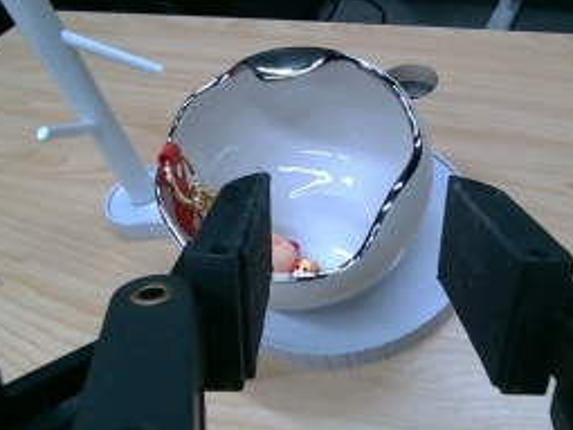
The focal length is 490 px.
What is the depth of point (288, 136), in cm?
29.1
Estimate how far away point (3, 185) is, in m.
0.41
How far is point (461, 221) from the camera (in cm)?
9.8
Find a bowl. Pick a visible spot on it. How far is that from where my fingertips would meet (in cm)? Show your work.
Where the fingertips would meet: at (356, 235), depth ≈ 11.2 cm
Bowl: at (304, 115), depth ≈ 28.4 cm
Ahead = object depth − fingertip depth = 28.4 − 11.2 = 17.2 cm
Right of the fingertips ≈ -1.6 cm
Down from the fingertips ≈ -5.7 cm
Straight-line distance = √(ahead² + right² + down²) = √(17.2² + (-1.6)² + (-5.7)²) = 18.2 cm
